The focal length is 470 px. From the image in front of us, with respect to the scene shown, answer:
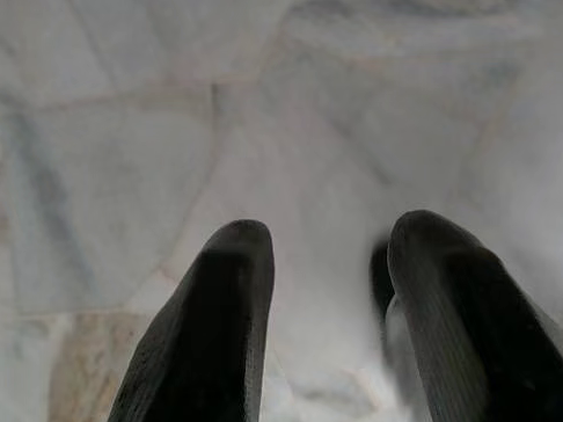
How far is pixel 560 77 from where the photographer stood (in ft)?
2.069

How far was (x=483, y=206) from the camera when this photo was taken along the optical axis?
648mm

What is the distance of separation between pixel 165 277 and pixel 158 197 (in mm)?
123

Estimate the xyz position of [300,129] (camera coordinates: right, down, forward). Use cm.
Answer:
(2.9, -12.0, 68.9)

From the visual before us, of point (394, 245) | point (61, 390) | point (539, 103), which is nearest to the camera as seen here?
point (394, 245)

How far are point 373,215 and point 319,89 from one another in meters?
0.200

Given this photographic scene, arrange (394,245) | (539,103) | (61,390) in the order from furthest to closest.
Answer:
(61,390) > (539,103) > (394,245)

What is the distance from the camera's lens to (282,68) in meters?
0.692

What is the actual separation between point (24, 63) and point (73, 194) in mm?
260

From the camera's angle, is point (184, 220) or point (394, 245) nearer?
point (394, 245)

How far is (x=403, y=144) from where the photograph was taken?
2.184 feet

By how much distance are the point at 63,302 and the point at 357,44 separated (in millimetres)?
607

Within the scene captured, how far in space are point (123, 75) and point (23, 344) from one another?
0.465 meters

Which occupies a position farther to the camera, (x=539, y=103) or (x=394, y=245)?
(x=539, y=103)

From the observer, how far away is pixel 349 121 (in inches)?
26.68

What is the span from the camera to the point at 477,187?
649 millimetres

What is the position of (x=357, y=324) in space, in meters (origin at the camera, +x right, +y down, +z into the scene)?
(0.110, 0.163, 0.675)

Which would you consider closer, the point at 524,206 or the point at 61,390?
the point at 524,206

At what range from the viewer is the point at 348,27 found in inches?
26.61

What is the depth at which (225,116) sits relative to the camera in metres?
0.707

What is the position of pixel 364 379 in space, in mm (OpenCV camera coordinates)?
(120, 243, 675)

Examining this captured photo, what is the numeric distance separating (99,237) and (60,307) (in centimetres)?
13.3

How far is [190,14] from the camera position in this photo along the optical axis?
0.724 m
